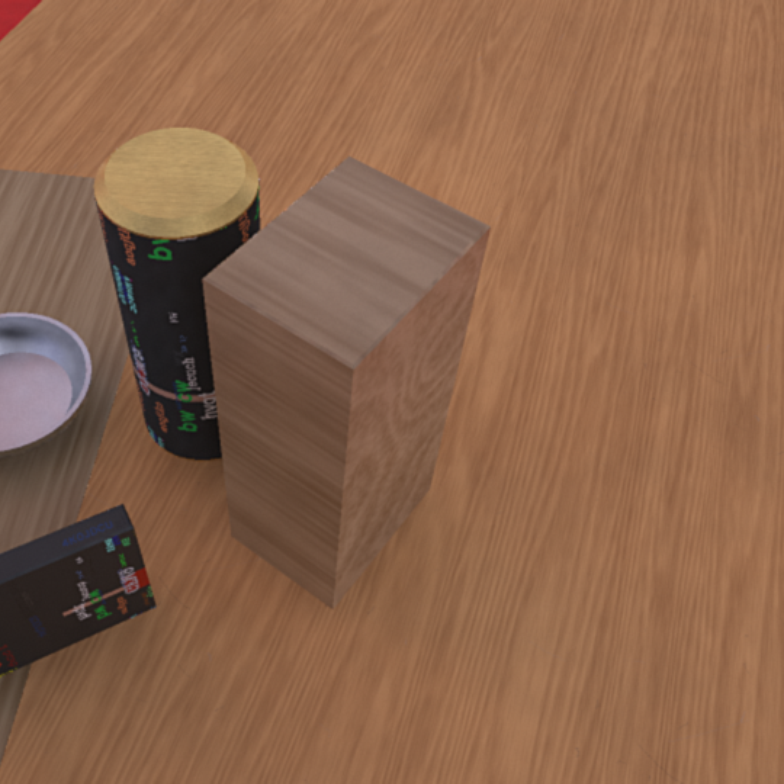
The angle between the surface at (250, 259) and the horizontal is 0°.
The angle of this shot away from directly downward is 38°.
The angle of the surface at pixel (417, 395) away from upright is 0°.
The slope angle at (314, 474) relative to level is 90°.
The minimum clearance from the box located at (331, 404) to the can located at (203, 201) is 2.1 cm.
